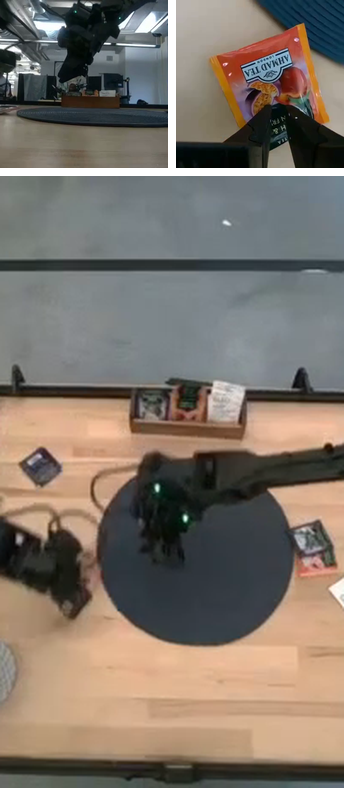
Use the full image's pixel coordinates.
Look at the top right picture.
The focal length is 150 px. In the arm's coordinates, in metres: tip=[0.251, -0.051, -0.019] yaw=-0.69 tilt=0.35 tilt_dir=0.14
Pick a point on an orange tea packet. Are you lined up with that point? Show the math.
Orange tea packet: pixel (267, 74)
Where the gripper would land: (273, 111)
Error right in the image ~ -0.007 m
Error up in the image ~ 0.028 m
Image right, in the arm's axes = (cos(yaw), sin(yaw)) = (cos(-0.69), sin(-0.69)) = (0.771, -0.637)
Image up, in the arm's axes = (-sin(yaw), cos(yaw)) = (0.637, 0.771)
Move = error right * image right + error up * image up = -0.007 * (0.771, -0.637) + 0.028 * (0.637, 0.771) = (0.012, 0.026) m
Goal = tip + move = (0.251, -0.051) + (0.012, 0.026) = (0.263, -0.025) m
Length of the move = sqrt(0.012**2 + 0.026**2) = 0.029 m
Lined up (within 0.02 m)? 0.029 >= 0.02, so no
